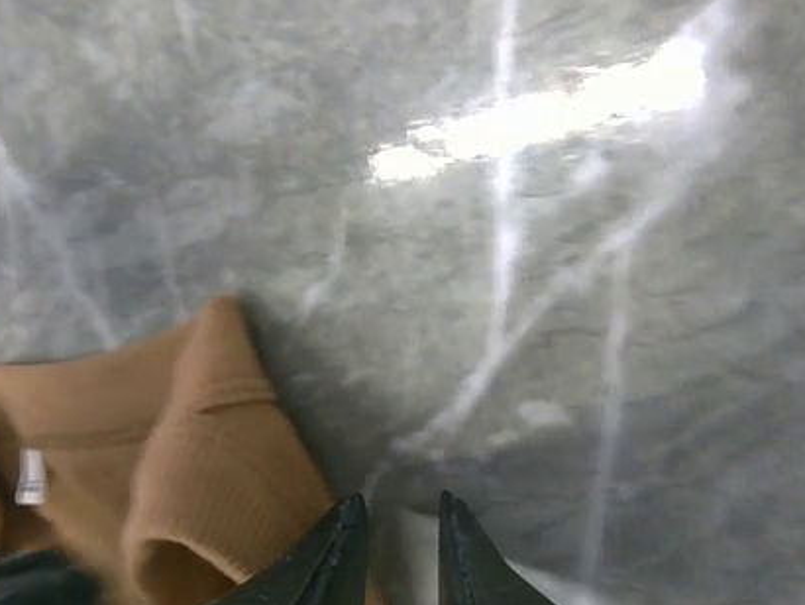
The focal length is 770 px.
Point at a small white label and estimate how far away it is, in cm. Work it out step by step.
Position in the image: (30, 492)
Edges: (28, 506), (36, 449)
Size in the image = sqrt((36 - 28)**2 + (506 - 449)**2) = 58 px
Real size ~ 1.6 cm
Depth = focal length * real size / size in the image = 770 * 1.6 / 58 = 21.2 cm
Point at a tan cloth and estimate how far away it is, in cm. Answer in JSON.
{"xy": [183, 482], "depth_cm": 15.0}
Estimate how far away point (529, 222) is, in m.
0.120
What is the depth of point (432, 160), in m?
0.124
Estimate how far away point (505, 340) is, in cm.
13.0
